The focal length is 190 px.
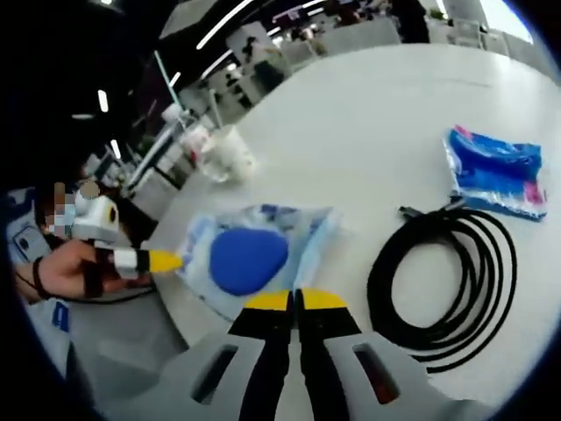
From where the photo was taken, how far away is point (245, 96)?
135.47 inches

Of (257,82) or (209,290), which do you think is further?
(257,82)

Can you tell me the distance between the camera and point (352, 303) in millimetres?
116

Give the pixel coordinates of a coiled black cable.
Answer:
(443, 281)

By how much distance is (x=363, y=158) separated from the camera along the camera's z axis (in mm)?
197

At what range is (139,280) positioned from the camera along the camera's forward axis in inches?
7.17

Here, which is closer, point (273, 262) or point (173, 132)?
point (273, 262)

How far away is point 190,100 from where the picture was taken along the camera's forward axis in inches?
135.56

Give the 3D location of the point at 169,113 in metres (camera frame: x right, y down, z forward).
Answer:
(-0.201, -0.156, 0.238)

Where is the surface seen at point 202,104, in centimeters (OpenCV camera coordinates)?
(-203.4, -241.0, 360.7)

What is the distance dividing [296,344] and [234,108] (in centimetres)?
430.1

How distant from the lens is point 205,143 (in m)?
0.283

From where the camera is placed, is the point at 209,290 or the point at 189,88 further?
the point at 189,88

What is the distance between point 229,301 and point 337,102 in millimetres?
378

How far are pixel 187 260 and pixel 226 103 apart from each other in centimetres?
420.0

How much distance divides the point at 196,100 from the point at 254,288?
4.745 m

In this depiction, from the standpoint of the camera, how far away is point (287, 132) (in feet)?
1.098

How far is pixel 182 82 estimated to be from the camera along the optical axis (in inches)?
125.08
